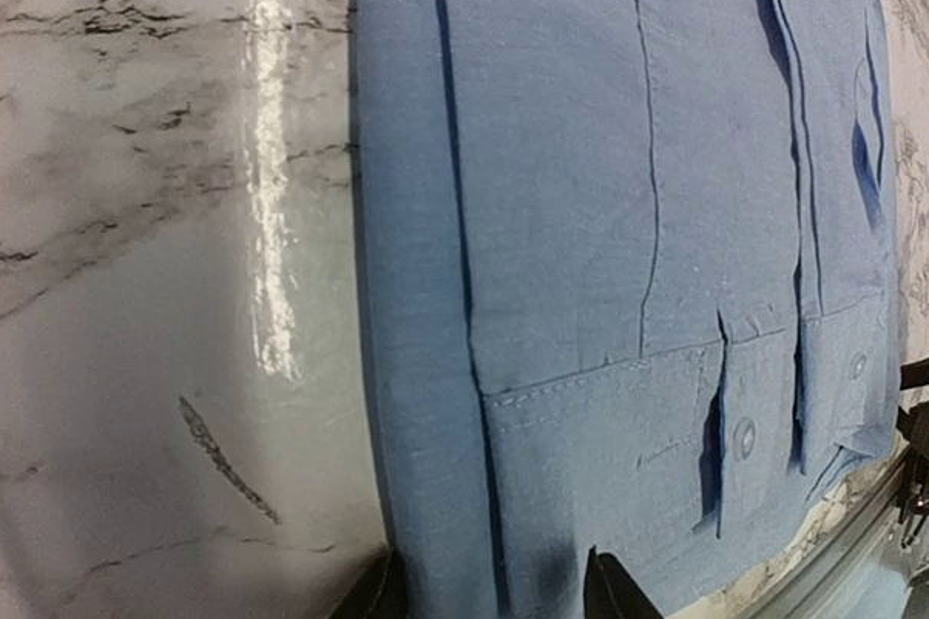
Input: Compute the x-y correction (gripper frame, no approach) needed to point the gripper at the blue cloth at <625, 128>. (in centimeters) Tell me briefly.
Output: Shift 2.9 cm to the right and 7.8 cm up.
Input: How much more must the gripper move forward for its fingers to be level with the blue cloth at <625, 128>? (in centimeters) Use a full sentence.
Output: Moving straight along its axis, the tool tip reaches the level of the blue cloth at <625, 128> after 5.3 cm.
